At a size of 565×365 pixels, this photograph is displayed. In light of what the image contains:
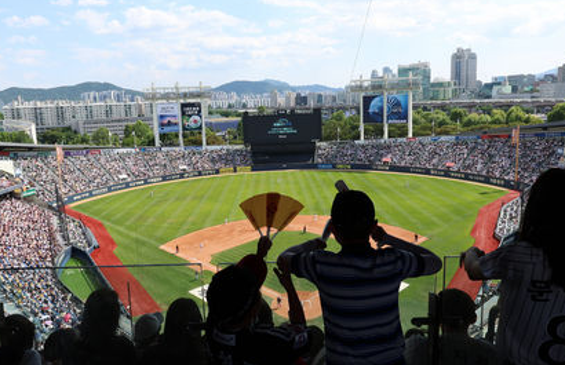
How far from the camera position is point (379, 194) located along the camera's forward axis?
3923cm

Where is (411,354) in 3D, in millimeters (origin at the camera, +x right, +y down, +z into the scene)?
(901, 1204, 3294)

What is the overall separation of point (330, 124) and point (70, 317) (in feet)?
249

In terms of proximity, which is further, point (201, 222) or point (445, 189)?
point (445, 189)

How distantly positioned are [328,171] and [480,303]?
46.7 m

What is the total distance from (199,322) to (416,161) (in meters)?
50.3

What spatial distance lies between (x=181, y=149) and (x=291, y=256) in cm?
5605

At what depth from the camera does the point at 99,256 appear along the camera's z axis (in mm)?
25409

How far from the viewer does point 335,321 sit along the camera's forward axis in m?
2.33

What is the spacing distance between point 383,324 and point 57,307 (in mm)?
4552

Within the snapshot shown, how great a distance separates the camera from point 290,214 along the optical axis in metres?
4.39

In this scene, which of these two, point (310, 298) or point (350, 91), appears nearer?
point (310, 298)

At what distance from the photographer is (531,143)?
45202 mm

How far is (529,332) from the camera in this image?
215 centimetres

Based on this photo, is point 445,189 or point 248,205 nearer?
point 248,205

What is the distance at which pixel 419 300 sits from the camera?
1496 cm

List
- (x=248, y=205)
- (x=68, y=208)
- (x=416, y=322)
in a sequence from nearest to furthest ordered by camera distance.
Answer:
1. (x=416, y=322)
2. (x=248, y=205)
3. (x=68, y=208)

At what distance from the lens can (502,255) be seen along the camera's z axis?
2228 millimetres

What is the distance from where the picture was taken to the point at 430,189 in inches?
1594

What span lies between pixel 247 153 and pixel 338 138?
19.7 metres

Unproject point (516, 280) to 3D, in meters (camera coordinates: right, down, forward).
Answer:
(1.09, 0.46, 2.19)

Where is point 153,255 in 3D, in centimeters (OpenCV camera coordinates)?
(-695, 394, 2511)

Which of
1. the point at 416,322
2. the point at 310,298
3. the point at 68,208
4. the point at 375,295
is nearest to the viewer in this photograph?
the point at 375,295
